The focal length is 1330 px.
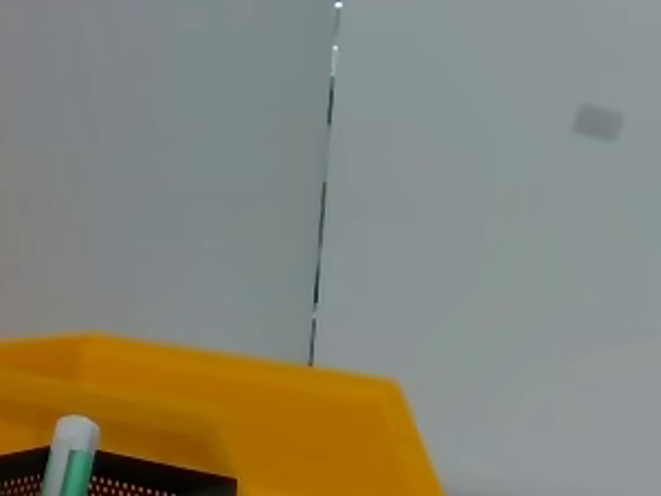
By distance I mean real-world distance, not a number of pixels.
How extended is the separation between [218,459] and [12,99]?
0.31 metres

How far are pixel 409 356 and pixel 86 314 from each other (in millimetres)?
277

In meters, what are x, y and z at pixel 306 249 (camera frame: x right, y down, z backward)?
(-0.018, 0.001, -0.985)

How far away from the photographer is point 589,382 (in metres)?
0.91

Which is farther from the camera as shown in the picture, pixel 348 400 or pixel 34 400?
pixel 348 400

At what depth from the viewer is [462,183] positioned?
37.23 inches

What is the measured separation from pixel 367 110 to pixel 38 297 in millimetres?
330

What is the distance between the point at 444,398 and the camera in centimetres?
95.3

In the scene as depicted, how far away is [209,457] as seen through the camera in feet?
1.56

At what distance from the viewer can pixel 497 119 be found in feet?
3.06

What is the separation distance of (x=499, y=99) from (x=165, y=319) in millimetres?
281

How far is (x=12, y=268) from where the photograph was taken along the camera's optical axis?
72.2 centimetres

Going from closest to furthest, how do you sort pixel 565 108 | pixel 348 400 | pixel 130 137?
pixel 348 400
pixel 130 137
pixel 565 108

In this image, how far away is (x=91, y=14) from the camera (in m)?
0.76

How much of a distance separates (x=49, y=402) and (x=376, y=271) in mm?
488

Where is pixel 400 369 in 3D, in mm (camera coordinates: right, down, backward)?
(51, 88, -969)

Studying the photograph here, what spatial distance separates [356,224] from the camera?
984 mm

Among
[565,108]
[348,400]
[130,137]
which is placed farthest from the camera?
[565,108]

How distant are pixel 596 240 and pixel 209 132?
267 millimetres

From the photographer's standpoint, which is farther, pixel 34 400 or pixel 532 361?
pixel 532 361

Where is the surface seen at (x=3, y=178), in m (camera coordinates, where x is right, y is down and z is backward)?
(-0.176, -0.037, -0.711)

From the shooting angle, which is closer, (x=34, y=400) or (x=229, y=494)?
(x=229, y=494)

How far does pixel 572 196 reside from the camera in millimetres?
910
